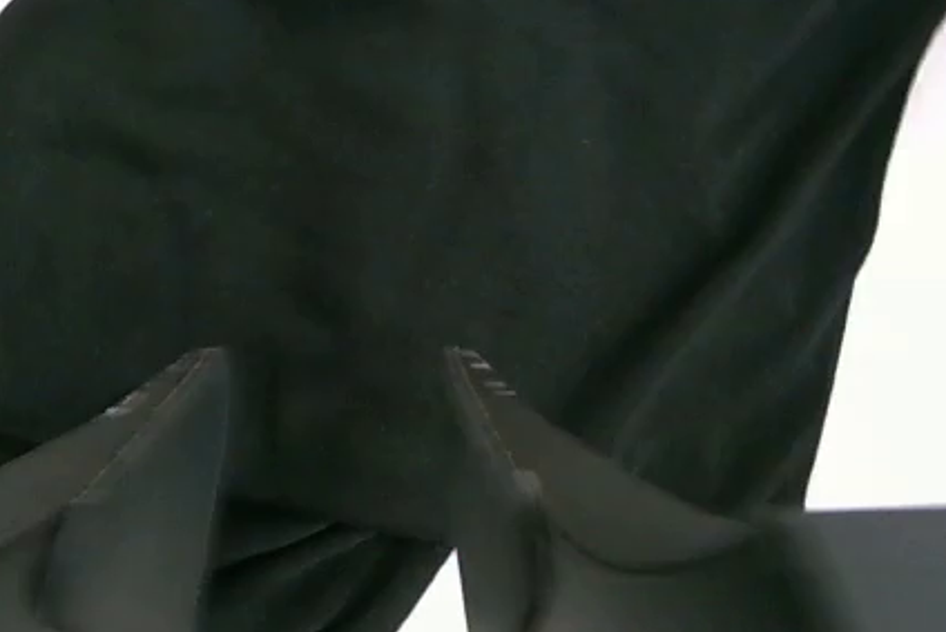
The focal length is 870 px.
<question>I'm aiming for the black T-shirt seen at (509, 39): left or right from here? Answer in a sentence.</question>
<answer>I'm going with right.</answer>
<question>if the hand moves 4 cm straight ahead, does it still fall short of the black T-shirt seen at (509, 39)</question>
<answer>Yep.</answer>
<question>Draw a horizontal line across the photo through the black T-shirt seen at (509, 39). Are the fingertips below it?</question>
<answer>Yep.</answer>
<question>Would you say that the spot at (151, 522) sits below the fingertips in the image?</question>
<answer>Yep.</answer>
